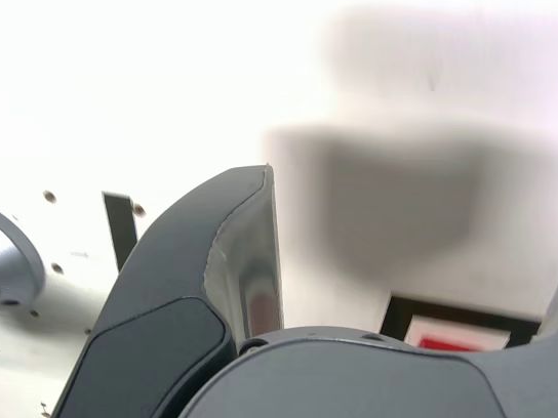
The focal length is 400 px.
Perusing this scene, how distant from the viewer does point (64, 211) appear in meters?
0.27

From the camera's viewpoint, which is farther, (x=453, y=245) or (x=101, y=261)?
(x=101, y=261)

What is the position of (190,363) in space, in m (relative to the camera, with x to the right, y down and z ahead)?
(-0.014, 0.025, 0.063)

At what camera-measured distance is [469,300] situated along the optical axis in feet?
0.81

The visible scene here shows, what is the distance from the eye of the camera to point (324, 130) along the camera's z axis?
0.21 meters

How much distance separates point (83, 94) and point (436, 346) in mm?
273

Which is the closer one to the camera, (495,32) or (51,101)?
(495,32)

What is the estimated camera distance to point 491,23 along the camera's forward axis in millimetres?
169

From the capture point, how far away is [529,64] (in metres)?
0.17

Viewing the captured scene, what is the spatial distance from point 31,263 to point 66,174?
3.56 inches

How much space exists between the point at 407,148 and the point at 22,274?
284mm

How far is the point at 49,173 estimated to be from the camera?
0.830 feet

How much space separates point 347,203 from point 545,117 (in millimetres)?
102

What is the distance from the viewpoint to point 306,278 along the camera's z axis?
262mm

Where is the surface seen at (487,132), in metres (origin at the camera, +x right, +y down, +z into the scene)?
(0.100, -0.037, 0.193)

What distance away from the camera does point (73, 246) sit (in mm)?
284

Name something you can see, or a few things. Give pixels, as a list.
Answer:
- red cube (453, 346)

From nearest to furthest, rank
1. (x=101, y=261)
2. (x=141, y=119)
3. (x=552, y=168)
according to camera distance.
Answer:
1. (x=552, y=168)
2. (x=141, y=119)
3. (x=101, y=261)
